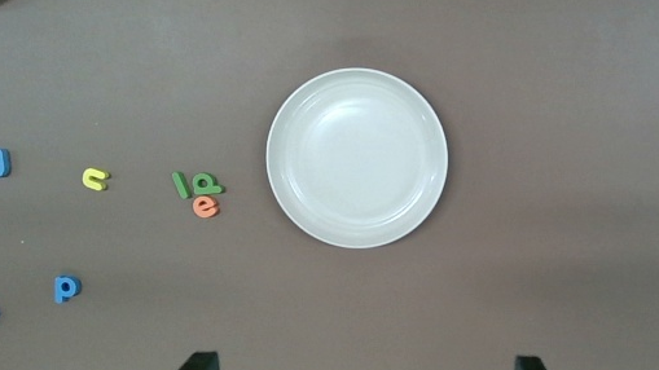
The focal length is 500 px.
The plate seen at column 356, row 146 has a width of 20.0 cm.
